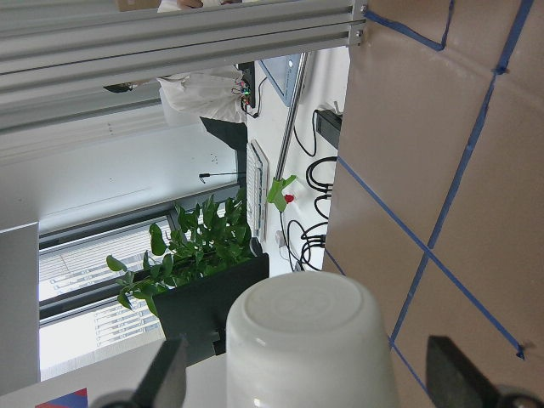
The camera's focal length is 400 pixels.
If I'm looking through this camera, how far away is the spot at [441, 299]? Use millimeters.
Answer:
Approx. 535 mm.
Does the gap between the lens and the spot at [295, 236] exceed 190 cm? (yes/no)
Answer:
No.
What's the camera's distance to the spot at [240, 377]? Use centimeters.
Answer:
Approx. 12.7 cm.
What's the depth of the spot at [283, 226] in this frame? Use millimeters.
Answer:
Approx. 1304 mm.
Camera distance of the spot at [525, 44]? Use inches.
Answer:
Approx. 13.2 in.
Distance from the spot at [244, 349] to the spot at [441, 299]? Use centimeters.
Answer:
Approx. 48.0 cm.
